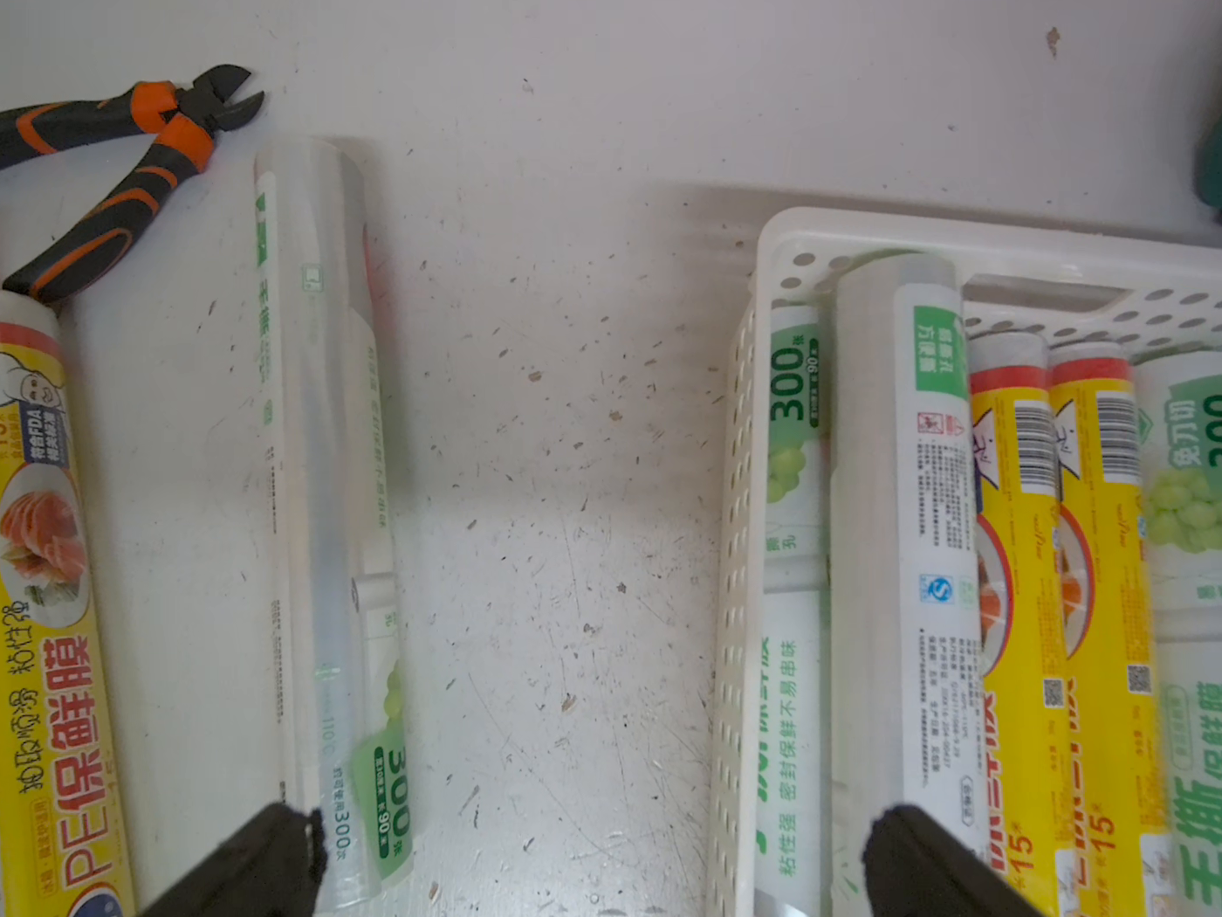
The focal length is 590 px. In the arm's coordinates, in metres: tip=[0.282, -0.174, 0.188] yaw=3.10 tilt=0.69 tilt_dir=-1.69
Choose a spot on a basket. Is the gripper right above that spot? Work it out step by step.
Basket: pixel (1198, 296)
Going straight down, the gripper lands at: (568, 708)
Error right in the picture ≈ 0.253 m
Error up in the picture ≈ 0.156 m
Picture right, in the arm's axes = (cos(yaw), sin(yaw)) = (cos(3.10), sin(3.10)) = (-0.999, 0.042)
Picture up, in the arm's axes = (-sin(yaw), cos(yaw)) = (-0.042, -0.999)
Move = error right × picture right + error up × picture up = 0.253 × (-0.999, 0.042) + 0.156 × (-0.042, -0.999) = (-0.259, -0.145) m
Goal = tip + move = (0.282, -0.174) + (-0.259, -0.145) = (0.023, -0.319) m
Distance to move = √((-0.259)² + (-0.145)²) = 0.297 m
Lined up (within 0.02 m)? 0.297 ≥ 0.02, so no
